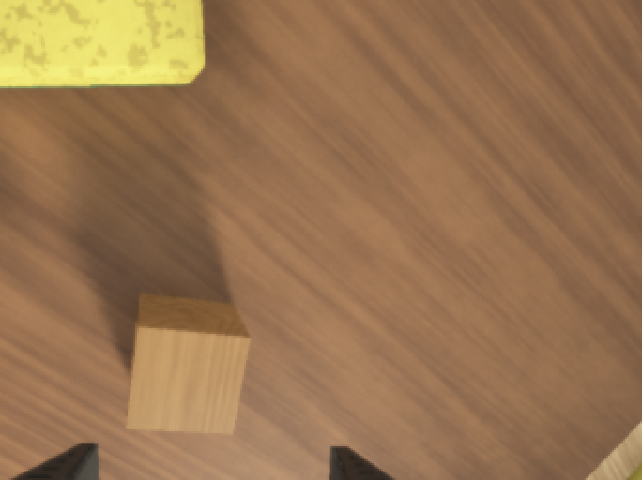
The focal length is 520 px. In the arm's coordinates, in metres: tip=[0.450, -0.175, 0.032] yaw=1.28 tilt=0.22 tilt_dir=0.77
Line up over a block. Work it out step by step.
Block: at (186, 366)
Where the gripper would land: (200, 399)
Error right in the picture ≈ -0.008 m
Error up in the picture ≈ 0.030 m
Picture right, in the arm's axes = (cos(yaw), sin(yaw)) = (cos(1.28), sin(1.28)) = (0.287, 0.958)
Picture up, in the arm's axes = (-sin(yaw), cos(yaw)) = (-0.958, 0.287)
Move = error right × picture right + error up × picture up = -0.008 × (0.287, 0.958) + 0.030 × (-0.958, 0.287) = (-0.031, 0.001) m
Goal = tip + move = (0.450, -0.175) + (-0.031, 0.001) = (0.419, -0.174) m
Distance to move = √((-0.031)² + 0.001²) = 0.031 m
Lined up before the move (within 0.02 m)? 0.031 ≥ 0.02, so no
